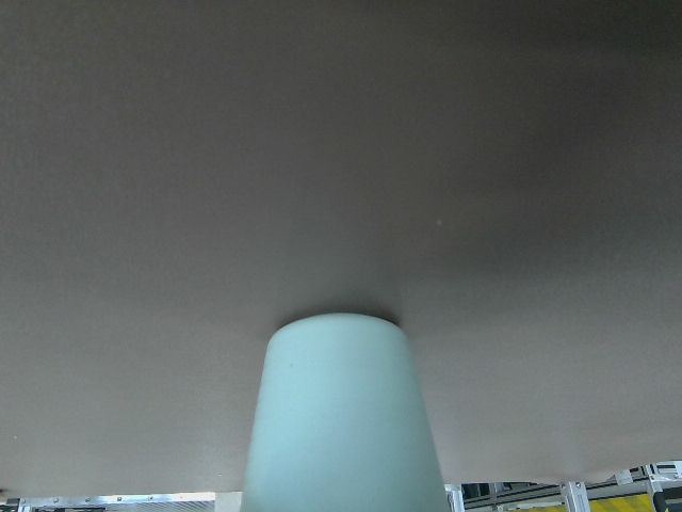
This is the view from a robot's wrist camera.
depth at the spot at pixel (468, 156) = 0.11 m
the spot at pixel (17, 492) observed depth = 0.70 m
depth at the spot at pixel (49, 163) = 0.11 m
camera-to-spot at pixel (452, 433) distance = 0.42 m
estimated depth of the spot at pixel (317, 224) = 0.13 m
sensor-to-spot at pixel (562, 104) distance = 0.10 m
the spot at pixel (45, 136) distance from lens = 0.10 m
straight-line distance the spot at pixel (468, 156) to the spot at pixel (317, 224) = 0.04 m
